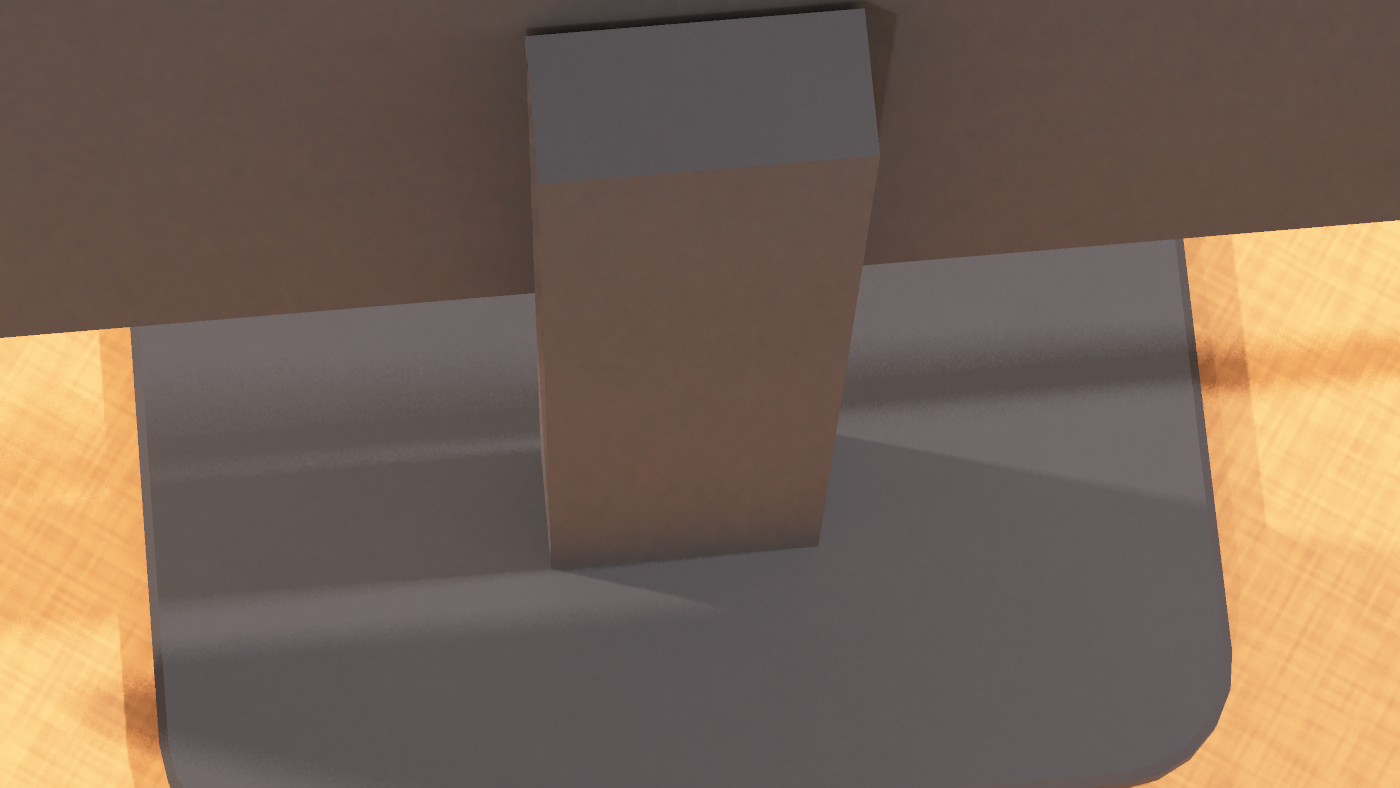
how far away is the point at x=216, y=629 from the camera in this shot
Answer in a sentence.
In this image, the depth of the point at x=216, y=629 is roughly 1.188 m.
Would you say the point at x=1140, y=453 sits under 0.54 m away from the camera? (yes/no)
no
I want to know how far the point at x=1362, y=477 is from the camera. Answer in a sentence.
Judging by eye, the point at x=1362, y=477 is 1.211 m from the camera.
